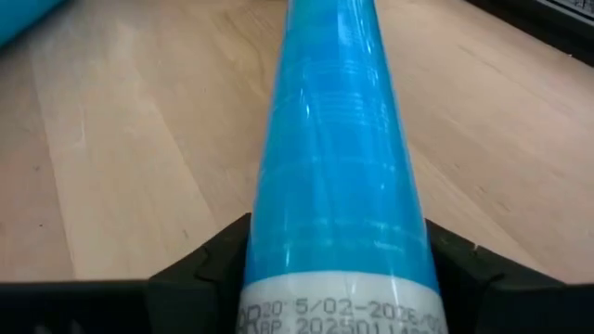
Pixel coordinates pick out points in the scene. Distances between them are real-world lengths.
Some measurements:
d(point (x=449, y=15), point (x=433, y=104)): 116 millimetres
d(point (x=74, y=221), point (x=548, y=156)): 200 millimetres
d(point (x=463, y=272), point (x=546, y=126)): 136 millimetres
